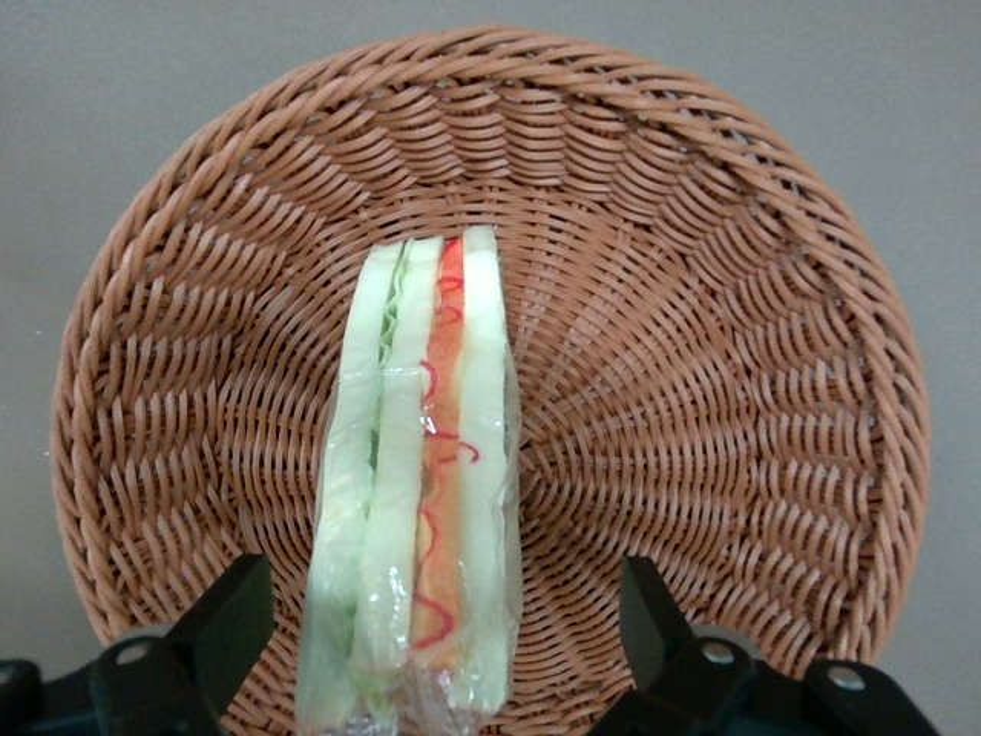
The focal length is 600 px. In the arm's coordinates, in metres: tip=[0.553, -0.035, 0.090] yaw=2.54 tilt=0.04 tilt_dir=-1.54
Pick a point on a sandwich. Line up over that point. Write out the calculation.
Sandwich: pixel (419, 491)
Where the gripper would land: (450, 566)
Offset right in the image: about -0.006 m
Offset up in the image: about 0.025 m
Image right, in the arm's axes = (cos(yaw), sin(yaw)) = (cos(2.54), sin(2.54)) = (-0.824, 0.566)
Image up, in the arm's axes = (-sin(yaw), cos(yaw)) = (-0.566, -0.824)
Move = offset right * image right + offset up * image up = -0.006 * (-0.824, 0.566) + 0.025 * (-0.566, -0.824) = (-0.009, -0.024) m
Target = tip + move = (0.553, -0.035) + (-0.009, -0.024) = (0.544, -0.059) m
Distance to move = sqrt((-0.009)^2 + (-0.024)^2) = 0.026 m
Lined up to begin with (within 0.02 m)? 0.026 >= 0.02, so no
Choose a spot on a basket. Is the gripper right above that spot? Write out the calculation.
Basket: pixel (736, 336)
Where the gripper would land: (450, 566)
Offset right in the image: about 0.105 m
Offset up in the image: about 0.057 m
Image right, in the arm's axes = (cos(yaw), sin(yaw)) = (cos(2.54), sin(2.54)) = (-0.824, 0.566)
Image up, in the arm's axes = (-sin(yaw), cos(yaw)) = (-0.566, -0.824)
Move = offset right * image right + offset up * image up = 0.105 * (-0.824, 0.566) + 0.057 * (-0.566, -0.824) = (-0.119, 0.012) m
Target = tip + move = (0.553, -0.035) + (-0.119, 0.012) = (0.434, -0.023) m
Distance to move = sqrt((-0.119)^2 + 0.012^2) = 0.120 m
Lined up (within 0.02 m)? 0.120 >= 0.02, so no
